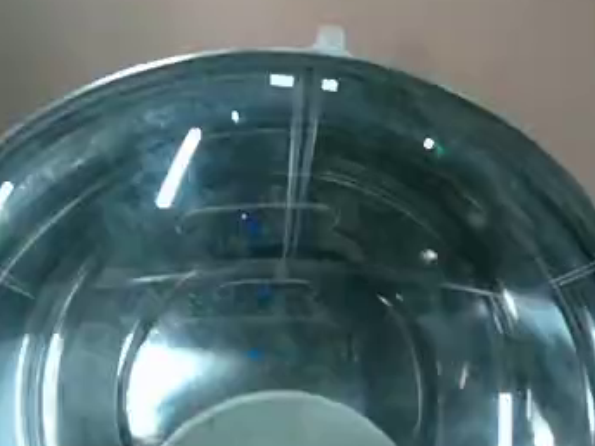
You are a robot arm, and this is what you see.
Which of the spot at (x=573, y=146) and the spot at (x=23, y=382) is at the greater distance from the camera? spot at (x=573, y=146)
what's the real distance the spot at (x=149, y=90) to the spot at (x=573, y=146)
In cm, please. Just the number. 23.2
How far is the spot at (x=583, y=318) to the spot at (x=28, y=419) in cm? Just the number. 17.2
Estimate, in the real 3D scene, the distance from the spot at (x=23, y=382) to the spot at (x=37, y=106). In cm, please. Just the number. 15.8
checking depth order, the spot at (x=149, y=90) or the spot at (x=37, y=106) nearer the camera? spot at (x=149, y=90)
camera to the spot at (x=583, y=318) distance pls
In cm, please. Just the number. 19.0
